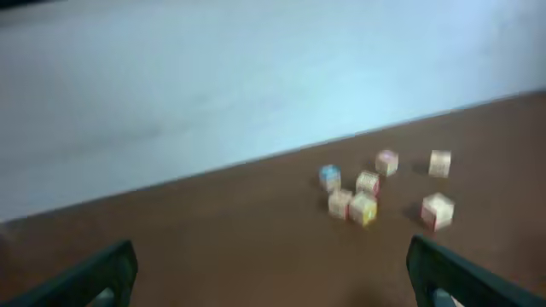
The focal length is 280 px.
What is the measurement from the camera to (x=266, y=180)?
0.577 m

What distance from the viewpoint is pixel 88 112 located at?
21.25 inches

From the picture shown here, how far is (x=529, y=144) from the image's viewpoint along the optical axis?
529 mm

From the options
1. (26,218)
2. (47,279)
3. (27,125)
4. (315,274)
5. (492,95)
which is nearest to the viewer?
(315,274)

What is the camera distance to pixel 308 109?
620mm

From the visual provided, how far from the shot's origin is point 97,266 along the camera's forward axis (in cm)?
7.4

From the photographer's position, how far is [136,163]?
609 millimetres

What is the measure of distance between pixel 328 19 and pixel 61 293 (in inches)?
22.65

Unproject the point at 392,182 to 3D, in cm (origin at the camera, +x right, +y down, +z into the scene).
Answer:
(21.8, 5.1, 50.6)

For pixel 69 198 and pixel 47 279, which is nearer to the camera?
pixel 47 279

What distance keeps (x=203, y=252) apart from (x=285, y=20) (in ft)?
1.438

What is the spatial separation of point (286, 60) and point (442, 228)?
0.402 m

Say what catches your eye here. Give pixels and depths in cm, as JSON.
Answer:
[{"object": "blurred blue cube", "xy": [329, 176], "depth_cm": 50.7}]

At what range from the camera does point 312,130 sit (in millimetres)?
649

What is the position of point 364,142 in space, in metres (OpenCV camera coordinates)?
(0.208, -0.026, 0.636)

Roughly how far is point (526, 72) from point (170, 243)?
0.895 m

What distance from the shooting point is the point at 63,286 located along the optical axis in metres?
0.063

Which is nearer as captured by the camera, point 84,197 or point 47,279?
point 47,279
